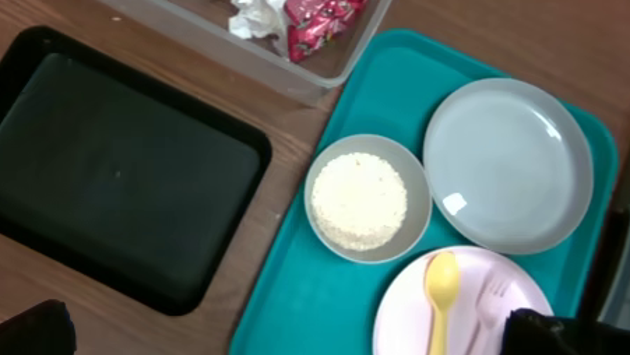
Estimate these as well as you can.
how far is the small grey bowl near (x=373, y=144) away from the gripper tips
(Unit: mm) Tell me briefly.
The gap is 363 mm.
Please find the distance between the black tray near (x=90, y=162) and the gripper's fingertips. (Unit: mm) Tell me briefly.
About 405 mm from the black tray near (x=90, y=162).
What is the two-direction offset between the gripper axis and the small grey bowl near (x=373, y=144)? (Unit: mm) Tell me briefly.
The gripper should go 82 mm right and 105 mm down.
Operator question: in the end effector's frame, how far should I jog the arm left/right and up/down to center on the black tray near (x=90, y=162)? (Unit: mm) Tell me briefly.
Shift 197 mm left and 122 mm down.
